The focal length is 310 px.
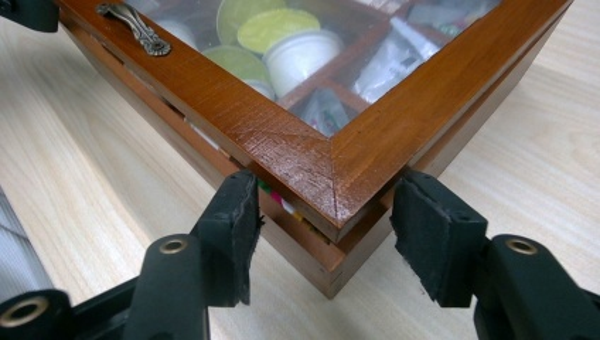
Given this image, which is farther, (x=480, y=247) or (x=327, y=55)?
(x=327, y=55)

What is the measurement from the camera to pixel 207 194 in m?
0.180

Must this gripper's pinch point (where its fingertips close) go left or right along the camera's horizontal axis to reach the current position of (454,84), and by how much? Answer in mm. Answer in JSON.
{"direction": "right", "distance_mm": 41}

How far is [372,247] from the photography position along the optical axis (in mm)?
129

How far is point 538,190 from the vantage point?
0.535 feet

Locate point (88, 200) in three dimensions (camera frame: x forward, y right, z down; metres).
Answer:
(0.185, -0.128, 0.018)

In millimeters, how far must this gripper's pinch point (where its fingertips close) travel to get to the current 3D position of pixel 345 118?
35

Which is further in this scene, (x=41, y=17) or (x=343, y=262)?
(x=41, y=17)

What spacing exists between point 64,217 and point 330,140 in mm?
177

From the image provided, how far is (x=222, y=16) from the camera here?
19.7 centimetres

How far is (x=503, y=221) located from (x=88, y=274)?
0.216m

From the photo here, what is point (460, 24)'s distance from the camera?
16.5cm

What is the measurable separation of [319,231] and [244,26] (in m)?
0.153

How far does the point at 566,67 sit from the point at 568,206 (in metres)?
0.115

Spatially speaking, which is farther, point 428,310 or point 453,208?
point 428,310

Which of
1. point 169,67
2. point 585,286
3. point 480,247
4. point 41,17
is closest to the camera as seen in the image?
point 480,247

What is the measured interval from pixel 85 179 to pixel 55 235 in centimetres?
3.8

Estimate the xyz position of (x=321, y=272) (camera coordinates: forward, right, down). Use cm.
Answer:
(9.4, 0.7, 3.1)

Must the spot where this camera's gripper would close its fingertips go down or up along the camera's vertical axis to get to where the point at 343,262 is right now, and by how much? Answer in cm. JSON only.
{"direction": "down", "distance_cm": 1.9}

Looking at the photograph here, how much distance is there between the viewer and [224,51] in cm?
16.8

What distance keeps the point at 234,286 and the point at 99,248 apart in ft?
0.441

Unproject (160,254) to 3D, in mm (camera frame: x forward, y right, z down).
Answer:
(63, -28, 17)

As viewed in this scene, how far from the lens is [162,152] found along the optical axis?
20.1 cm

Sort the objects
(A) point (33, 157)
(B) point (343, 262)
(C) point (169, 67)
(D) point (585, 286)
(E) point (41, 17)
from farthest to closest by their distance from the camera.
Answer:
1. (A) point (33, 157)
2. (E) point (41, 17)
3. (D) point (585, 286)
4. (C) point (169, 67)
5. (B) point (343, 262)

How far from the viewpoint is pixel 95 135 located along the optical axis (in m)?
0.214

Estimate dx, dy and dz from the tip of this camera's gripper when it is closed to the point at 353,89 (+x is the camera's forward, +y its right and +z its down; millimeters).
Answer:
(31, 16, -46)

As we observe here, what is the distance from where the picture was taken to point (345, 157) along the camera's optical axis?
0.085 m
